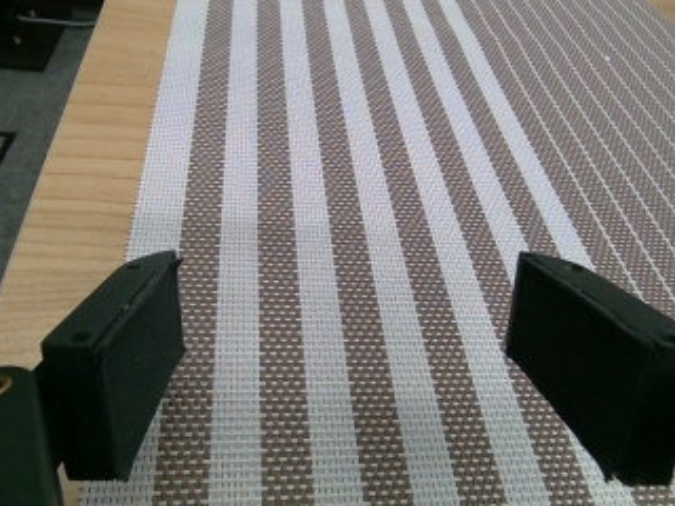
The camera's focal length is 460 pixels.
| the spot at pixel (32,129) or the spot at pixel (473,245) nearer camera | spot at pixel (473,245) |
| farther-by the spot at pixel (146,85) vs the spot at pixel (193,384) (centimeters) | 6.0 |
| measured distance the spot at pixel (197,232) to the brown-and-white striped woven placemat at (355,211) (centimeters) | 5.1 |
